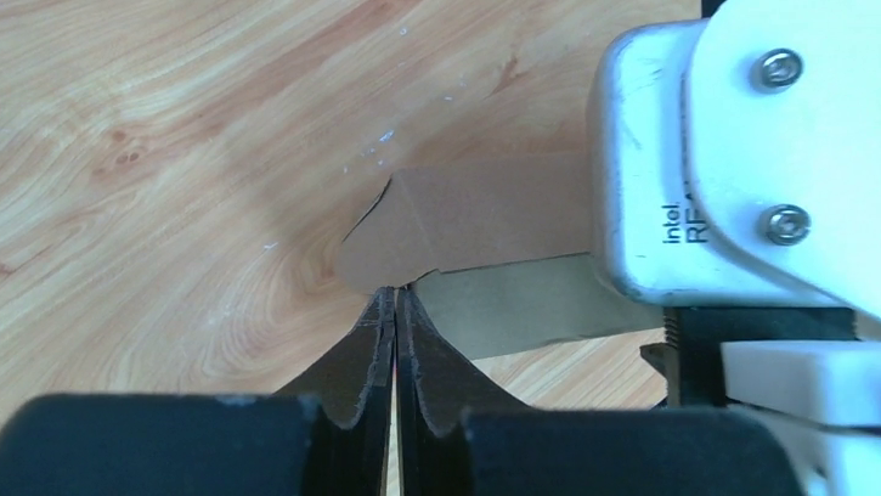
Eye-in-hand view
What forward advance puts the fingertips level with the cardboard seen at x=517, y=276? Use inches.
0.9 inches

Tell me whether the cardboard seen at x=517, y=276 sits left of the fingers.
no

